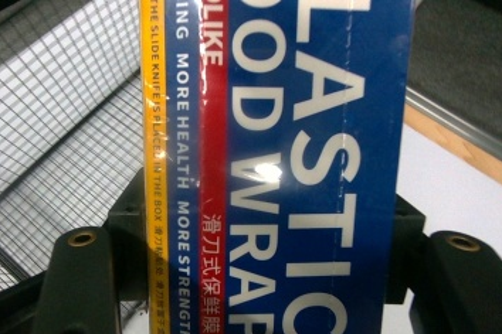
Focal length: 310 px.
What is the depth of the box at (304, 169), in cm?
5.5
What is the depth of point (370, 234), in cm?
5.7
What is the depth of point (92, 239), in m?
0.06
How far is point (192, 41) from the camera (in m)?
0.05
